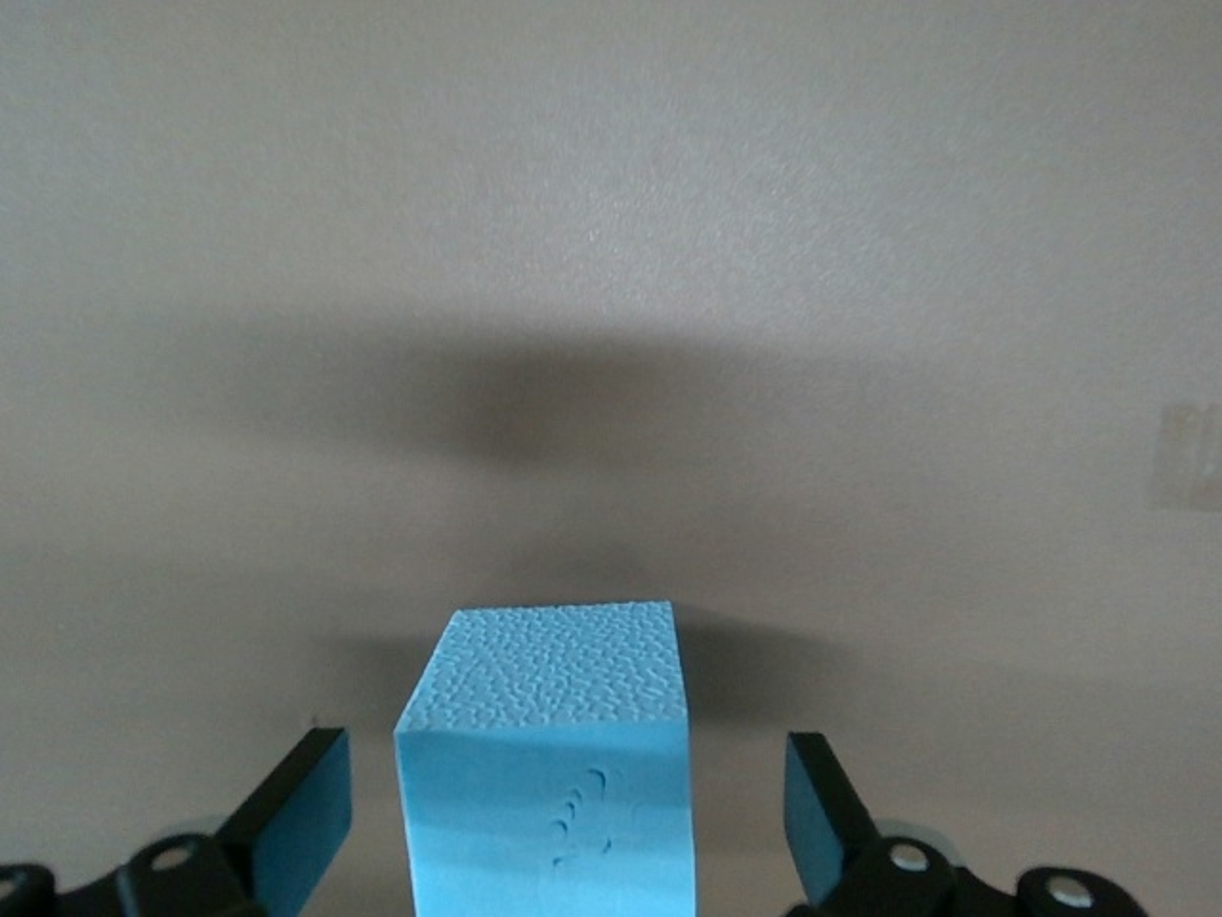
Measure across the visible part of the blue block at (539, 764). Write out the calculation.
True span: about 5.5 cm
Edge pixels: (399, 771), (689, 758)
Apparent span = sqrt((689 - 399)^2 + (771 - 758)^2) = 290 px
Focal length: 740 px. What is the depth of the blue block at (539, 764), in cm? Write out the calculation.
Depth = focal length * true span / apparent span = 740 * 5.5 / 290 = 14.0 cm
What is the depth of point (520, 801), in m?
0.139
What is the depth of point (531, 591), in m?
0.191
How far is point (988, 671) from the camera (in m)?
0.193
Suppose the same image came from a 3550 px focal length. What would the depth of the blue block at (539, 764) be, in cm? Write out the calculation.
Depth = focal length * true span / apparent span = 3550 * 5.5 / 290 = 67.3 cm
